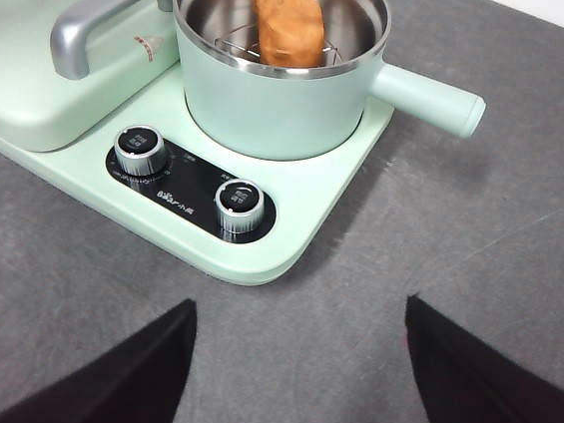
Between the steamer @ (274, 102) and the spot at (136, 30), the distance is 5.6 in.
Between the spot at (136, 30) and the steamer @ (274, 102), the lens is nearest to the steamer @ (274, 102).
The z-distance from the camera to the spot at (338, 24) is 13.9 in.
The spot at (195, 61) lies at roughly 12.0 in from the camera.
The z-distance from the camera to the orange-brown potato @ (287, 18) is 12.6 in.
Along the camera's viewing axis, the spot at (298, 226) is 12.4 in out.
Between the spot at (496, 417) and the spot at (246, 150), the more distant from the lens is the spot at (246, 150).
The straight-line distance between the spot at (54, 247) and the orange-brown potato @ (287, 18) is 9.6 in.
